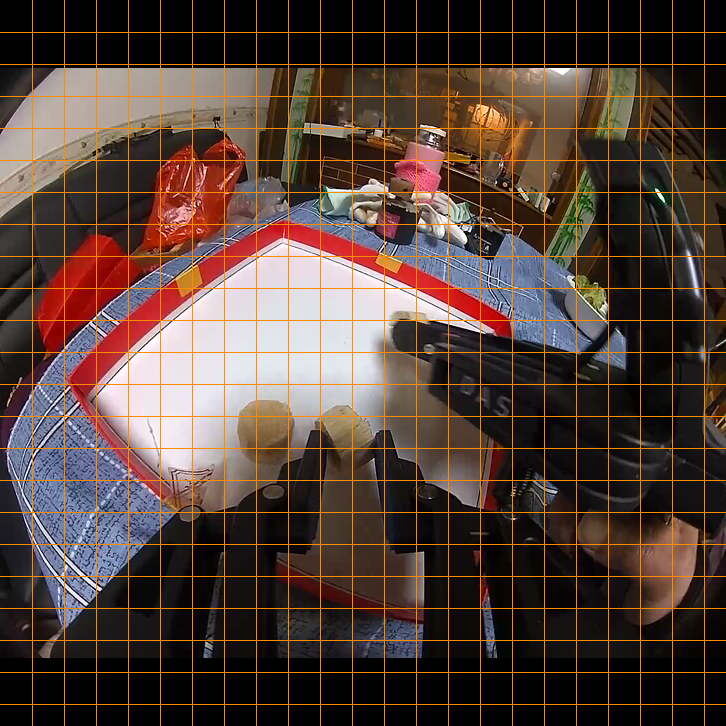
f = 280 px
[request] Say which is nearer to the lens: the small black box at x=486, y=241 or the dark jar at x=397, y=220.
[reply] dark jar
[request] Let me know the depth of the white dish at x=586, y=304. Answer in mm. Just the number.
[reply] 307
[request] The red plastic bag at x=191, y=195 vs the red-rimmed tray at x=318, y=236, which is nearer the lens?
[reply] red-rimmed tray
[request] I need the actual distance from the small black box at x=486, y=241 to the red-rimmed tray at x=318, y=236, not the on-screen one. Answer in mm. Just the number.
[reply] 296
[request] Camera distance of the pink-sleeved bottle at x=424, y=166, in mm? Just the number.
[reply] 367
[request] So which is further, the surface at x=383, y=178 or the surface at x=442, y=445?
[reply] surface at x=383, y=178
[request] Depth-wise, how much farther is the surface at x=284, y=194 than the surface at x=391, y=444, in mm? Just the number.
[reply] 821
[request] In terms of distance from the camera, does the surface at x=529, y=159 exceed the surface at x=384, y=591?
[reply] yes
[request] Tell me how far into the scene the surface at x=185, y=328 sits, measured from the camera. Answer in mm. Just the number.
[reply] 184
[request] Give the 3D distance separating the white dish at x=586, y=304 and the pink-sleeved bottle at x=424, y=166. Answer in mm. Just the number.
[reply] 342
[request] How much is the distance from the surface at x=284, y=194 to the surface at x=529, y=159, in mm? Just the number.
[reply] 1117
